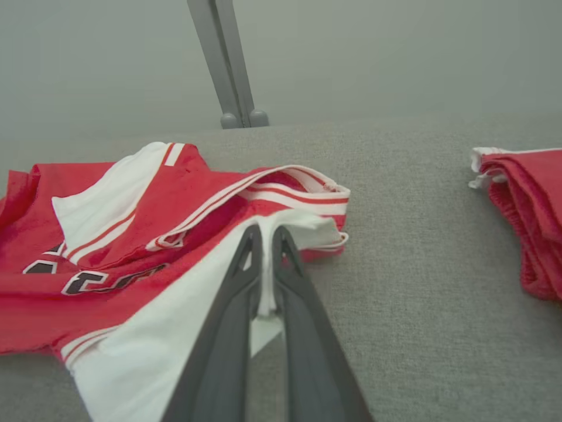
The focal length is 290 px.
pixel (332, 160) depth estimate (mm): 291
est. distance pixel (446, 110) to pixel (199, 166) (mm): 566
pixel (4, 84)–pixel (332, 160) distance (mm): 836
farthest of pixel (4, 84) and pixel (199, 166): pixel (4, 84)
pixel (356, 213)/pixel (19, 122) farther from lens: pixel (19, 122)
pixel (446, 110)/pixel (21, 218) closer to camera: pixel (21, 218)
